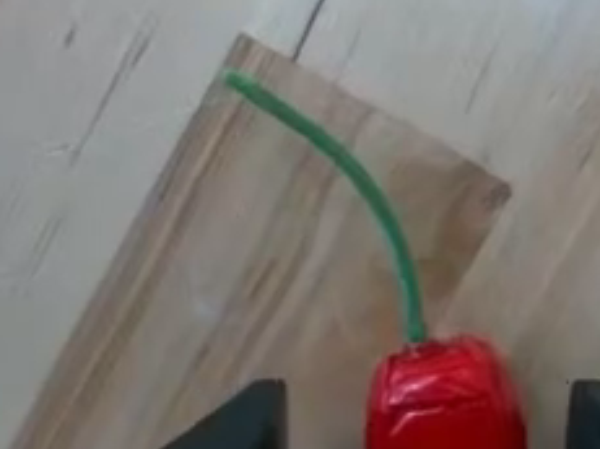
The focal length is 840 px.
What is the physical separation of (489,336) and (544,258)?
13 mm

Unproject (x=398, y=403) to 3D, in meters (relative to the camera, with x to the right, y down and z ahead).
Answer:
(0.013, 0.023, 0.106)

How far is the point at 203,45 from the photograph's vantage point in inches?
4.71

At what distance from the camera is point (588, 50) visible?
11.6 cm

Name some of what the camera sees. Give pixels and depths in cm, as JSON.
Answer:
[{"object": "small red cherry", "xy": [445, 439], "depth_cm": 10.4}]

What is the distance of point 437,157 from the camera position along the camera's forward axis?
0.12m

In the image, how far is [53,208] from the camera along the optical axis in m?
0.12

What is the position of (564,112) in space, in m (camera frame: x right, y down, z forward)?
(0.037, -0.015, 0.116)

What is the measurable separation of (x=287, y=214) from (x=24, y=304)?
39 millimetres

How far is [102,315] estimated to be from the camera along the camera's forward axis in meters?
0.12

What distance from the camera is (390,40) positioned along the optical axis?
11.8 cm

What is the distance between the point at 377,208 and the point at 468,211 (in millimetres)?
13

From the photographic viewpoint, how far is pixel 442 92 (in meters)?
0.12

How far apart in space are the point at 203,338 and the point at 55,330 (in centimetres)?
2.1

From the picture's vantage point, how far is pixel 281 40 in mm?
119
